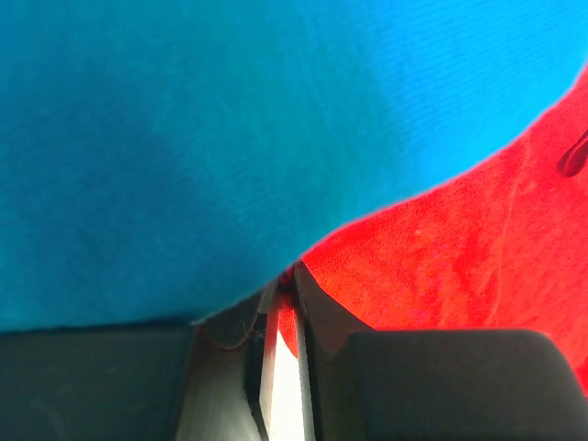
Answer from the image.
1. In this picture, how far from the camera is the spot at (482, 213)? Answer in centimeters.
Looks like 17.4 centimeters.
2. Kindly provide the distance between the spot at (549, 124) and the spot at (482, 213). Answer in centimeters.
Roughly 4.7 centimeters in a straight line.
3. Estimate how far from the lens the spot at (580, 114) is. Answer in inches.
6.2 inches or so.
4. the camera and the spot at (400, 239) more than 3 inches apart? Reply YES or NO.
YES
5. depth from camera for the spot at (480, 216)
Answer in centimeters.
17.5 centimeters or so.
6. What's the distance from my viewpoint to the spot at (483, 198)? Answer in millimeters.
It's 168 millimeters away.
